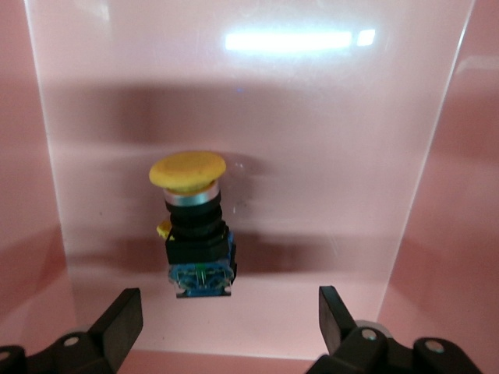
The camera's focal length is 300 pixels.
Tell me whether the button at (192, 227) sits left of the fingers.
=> Yes
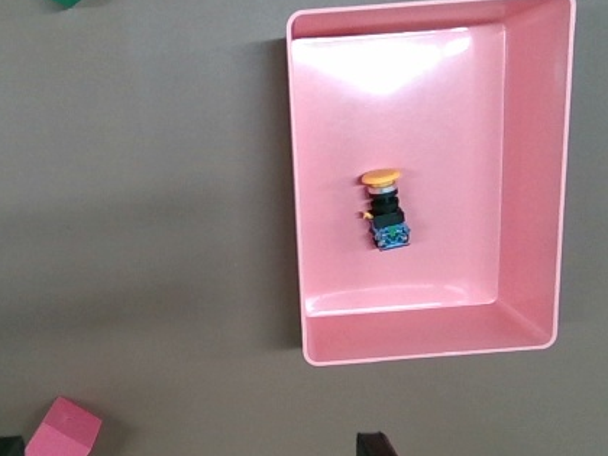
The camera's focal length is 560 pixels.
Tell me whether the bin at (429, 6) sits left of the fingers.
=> No
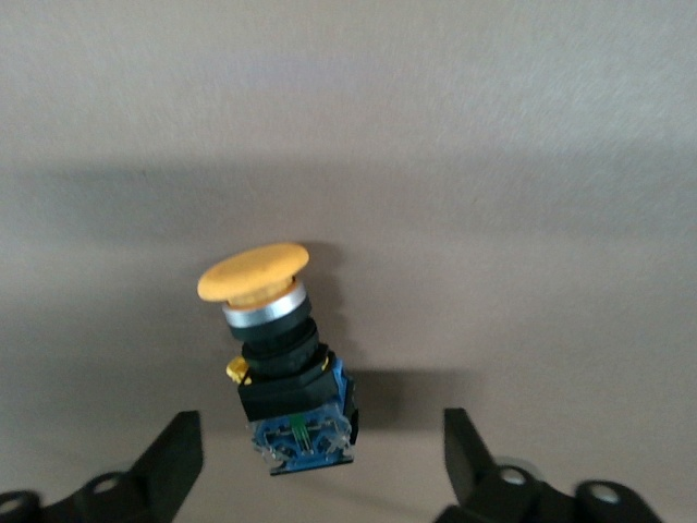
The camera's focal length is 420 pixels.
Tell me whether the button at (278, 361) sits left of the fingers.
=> Yes
